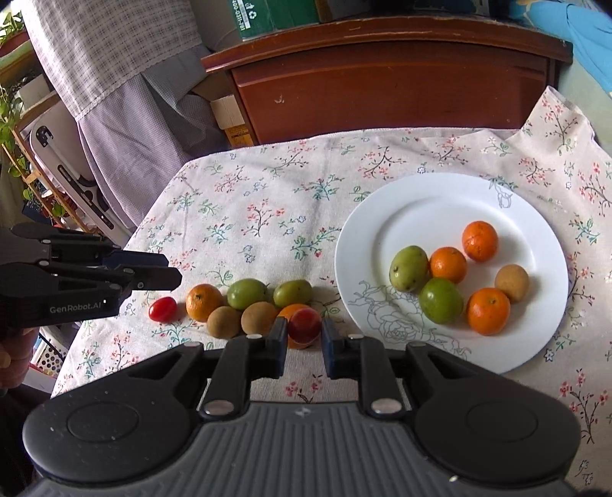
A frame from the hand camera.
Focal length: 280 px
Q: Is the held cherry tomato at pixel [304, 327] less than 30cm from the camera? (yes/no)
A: yes
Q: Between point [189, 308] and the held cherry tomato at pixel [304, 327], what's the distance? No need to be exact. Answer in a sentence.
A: From point [189, 308] to the held cherry tomato at pixel [304, 327] it is 13cm.
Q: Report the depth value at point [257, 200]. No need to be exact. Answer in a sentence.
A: The distance from the camera to point [257, 200] is 34cm.
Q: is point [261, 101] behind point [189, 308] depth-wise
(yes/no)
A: yes
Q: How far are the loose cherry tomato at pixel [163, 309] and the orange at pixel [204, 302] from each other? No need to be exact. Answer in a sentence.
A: Measured point to point, the loose cherry tomato at pixel [163, 309] and the orange at pixel [204, 302] are 5cm apart.
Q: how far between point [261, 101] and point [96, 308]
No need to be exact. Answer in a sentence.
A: Point [96, 308] lies at a distance from point [261, 101] of about 35cm.
